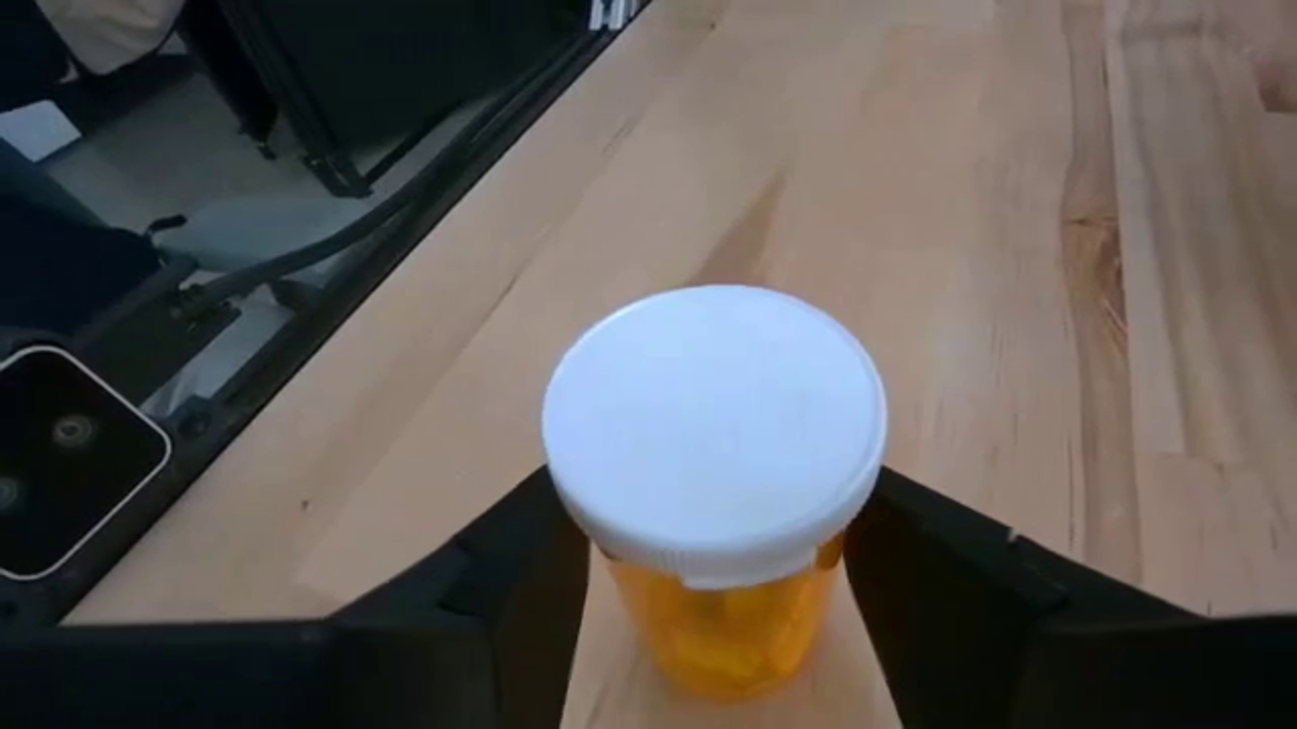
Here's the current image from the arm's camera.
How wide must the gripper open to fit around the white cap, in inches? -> 1.6
